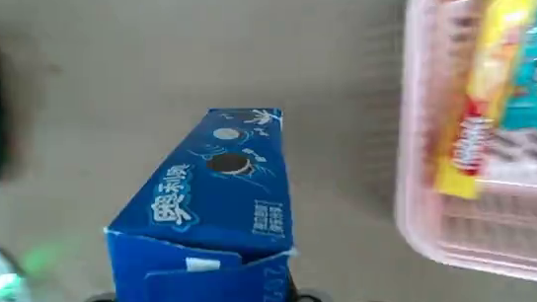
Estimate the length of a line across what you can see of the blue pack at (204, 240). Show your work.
Actual size ≈ 4.9 cm
Edges: (108, 249), (291, 232)
Size in the image = √((291 − 108)² + (249 − 232)²) = 184 px
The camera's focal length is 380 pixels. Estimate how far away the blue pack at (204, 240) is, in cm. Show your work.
Distance = focal length × actual size ÷ size in the image = 380 × 4.9 ÷ 184 = 10.1 cm
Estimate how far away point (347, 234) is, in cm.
55.3
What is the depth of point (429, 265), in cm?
51.4
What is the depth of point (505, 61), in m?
0.342
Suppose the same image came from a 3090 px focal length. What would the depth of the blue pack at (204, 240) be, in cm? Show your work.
Distance = focal length × actual size ÷ size in the image = 3090 × 4.9 ÷ 184 = 82.3 cm
